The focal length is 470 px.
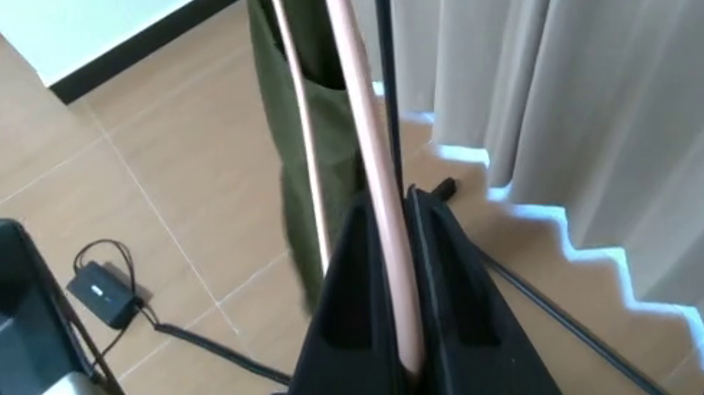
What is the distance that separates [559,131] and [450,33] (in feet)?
0.894

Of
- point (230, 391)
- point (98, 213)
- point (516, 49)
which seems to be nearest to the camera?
point (516, 49)

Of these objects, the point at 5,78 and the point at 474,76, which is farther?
the point at 5,78

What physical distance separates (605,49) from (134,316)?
4.098 feet

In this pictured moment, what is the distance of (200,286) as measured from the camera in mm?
1279

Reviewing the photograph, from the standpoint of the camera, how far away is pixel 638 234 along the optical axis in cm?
95.6

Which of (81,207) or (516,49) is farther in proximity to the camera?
(81,207)

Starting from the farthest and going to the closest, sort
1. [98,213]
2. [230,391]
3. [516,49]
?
[98,213]
[230,391]
[516,49]

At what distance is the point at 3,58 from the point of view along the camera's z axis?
6.390 feet

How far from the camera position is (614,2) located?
0.644 meters

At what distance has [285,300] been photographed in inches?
47.43

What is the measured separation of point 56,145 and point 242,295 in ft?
3.105

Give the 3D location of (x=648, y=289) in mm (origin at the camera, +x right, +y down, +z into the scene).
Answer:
(649, 201, 1003)

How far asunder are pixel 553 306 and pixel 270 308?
0.684 m

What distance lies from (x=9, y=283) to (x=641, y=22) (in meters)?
0.827

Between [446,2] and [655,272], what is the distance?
71.8 cm

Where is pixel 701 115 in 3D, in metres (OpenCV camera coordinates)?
(0.496, -0.116, 0.658)

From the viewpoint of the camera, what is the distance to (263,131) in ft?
4.938

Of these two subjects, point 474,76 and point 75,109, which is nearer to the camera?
point 474,76

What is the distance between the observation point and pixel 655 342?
96.2 cm

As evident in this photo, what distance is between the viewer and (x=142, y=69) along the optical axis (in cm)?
176.2

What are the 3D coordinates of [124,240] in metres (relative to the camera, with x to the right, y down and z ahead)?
(-0.678, 0.129, 1.402)

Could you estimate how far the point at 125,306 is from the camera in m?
1.248
